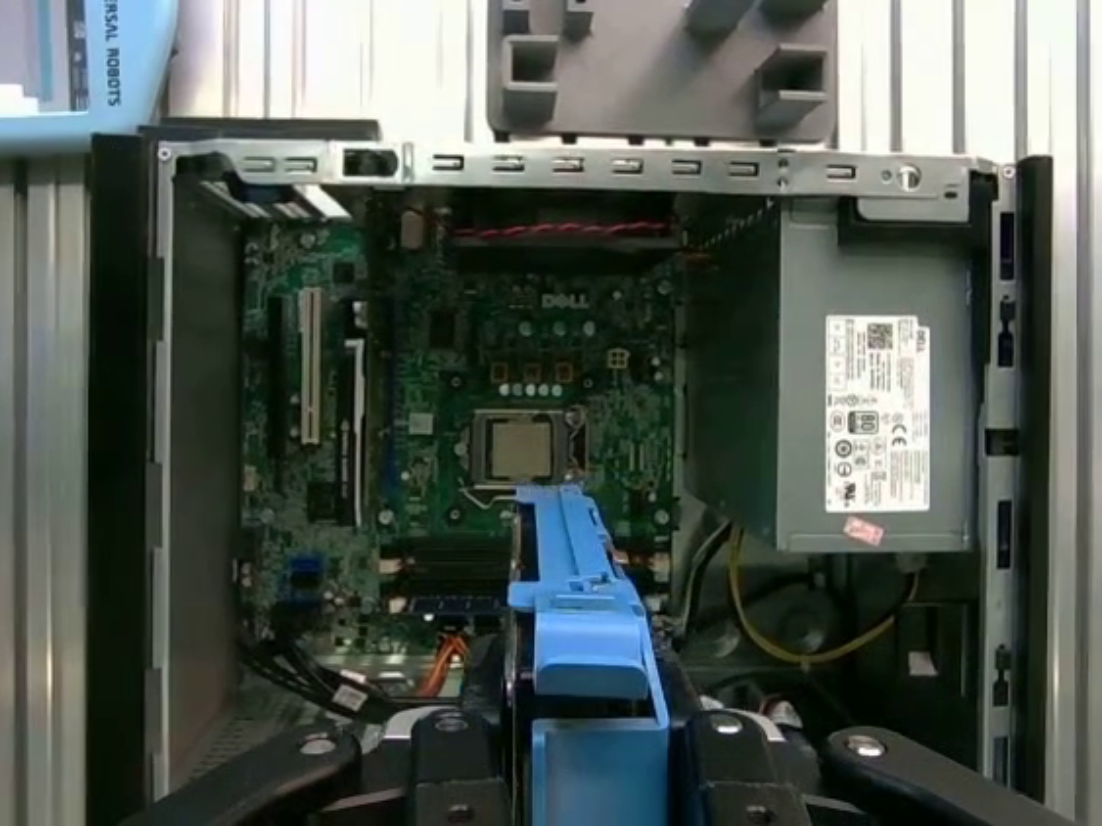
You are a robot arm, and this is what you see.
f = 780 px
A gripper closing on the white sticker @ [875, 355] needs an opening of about 4.1 cm.
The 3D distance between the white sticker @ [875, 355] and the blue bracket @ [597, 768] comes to 23.4 cm.
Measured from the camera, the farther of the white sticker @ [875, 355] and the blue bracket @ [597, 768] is the white sticker.
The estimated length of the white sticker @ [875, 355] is 7.7 cm.
